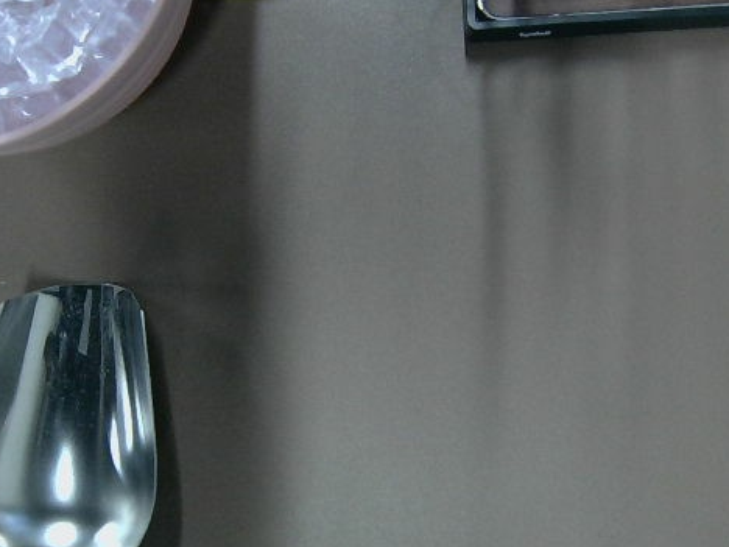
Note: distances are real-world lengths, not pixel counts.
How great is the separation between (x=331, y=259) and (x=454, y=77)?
111 millimetres

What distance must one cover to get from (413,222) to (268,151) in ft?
0.267

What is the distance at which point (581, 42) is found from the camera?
364 mm

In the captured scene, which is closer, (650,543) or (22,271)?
(650,543)

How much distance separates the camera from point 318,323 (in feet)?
1.193

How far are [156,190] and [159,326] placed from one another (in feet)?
0.225

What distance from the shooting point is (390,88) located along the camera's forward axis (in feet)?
1.210

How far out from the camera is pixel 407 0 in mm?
371

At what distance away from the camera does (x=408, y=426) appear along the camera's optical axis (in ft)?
1.174

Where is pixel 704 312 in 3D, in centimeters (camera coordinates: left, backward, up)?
(-17.0, -35.2, -1.9)

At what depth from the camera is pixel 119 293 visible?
363 millimetres

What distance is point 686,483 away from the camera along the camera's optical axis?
1.140 ft

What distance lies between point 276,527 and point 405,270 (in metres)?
0.145

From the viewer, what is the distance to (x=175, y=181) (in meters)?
0.372

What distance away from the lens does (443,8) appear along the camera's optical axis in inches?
14.55

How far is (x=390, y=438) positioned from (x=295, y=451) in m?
0.048

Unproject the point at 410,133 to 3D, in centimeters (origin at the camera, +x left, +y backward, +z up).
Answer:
(-2.3, -36.7, 7.1)

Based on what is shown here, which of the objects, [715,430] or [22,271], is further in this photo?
[22,271]

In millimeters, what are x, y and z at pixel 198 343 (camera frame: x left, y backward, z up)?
(84, -367, -36)

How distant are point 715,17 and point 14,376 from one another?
380mm
